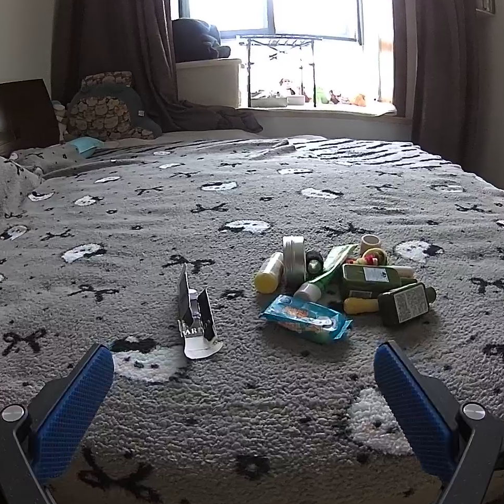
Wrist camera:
Prompt: What's the distance from my viewpoint to the small yellow bottle?
Response: 409 mm.

Prompt: How wide is the torn black-and-white carton, so I know how far to open the claw?
Response: Looks like 40 mm.

Prompt: Now determine: the round metal tin or the grey fleece blanket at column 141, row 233, which is farther from the camera?
Response: Probably the grey fleece blanket.

Prompt: Who's farther from the camera here, the torn black-and-white carton or the bed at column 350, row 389?
Response: It would be the torn black-and-white carton.

Prompt: How far apart are the white cap at column 308, row 292 and the bed in real space, point to point?
Response: Roughly 133 mm in a straight line.

